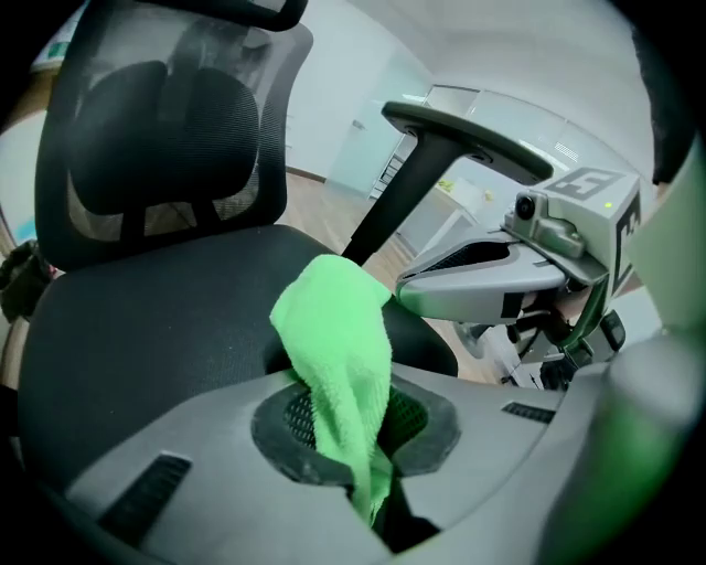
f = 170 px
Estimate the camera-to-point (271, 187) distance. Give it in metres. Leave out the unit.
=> 0.31
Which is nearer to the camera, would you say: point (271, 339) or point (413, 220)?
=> point (271, 339)
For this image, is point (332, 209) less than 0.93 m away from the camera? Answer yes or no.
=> No
